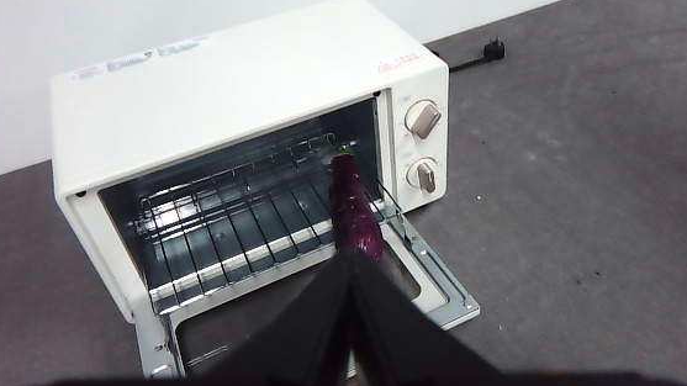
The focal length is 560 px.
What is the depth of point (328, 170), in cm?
66.8
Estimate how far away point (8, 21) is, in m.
0.718
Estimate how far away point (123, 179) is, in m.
0.454
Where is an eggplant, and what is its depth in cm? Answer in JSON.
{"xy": [363, 237], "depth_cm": 50.0}
